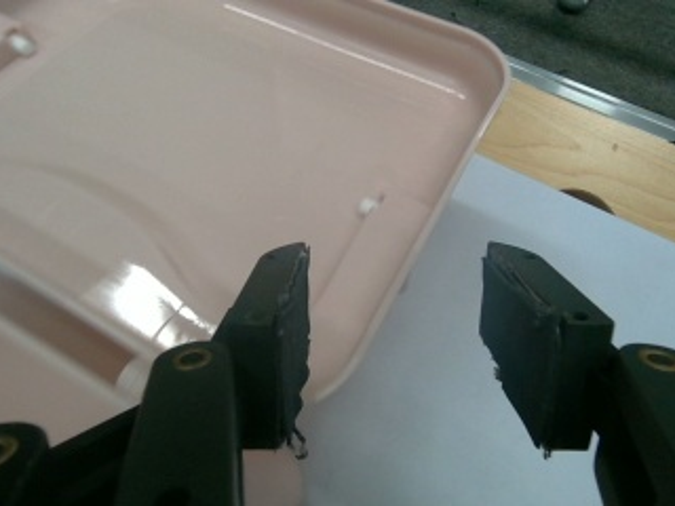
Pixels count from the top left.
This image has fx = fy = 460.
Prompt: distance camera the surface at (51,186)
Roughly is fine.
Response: approx. 0.17 meters

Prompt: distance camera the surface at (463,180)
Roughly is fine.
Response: approx. 0.26 meters

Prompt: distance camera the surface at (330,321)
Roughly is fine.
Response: approx. 0.13 meters

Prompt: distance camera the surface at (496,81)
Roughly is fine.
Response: approx. 0.17 meters

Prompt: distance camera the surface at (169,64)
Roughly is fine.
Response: approx. 0.19 meters

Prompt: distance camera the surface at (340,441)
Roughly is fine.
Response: approx. 0.22 meters

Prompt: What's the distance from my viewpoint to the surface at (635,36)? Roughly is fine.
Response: approx. 1.08 meters

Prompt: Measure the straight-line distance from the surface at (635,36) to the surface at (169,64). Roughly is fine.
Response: approx. 1.27 meters

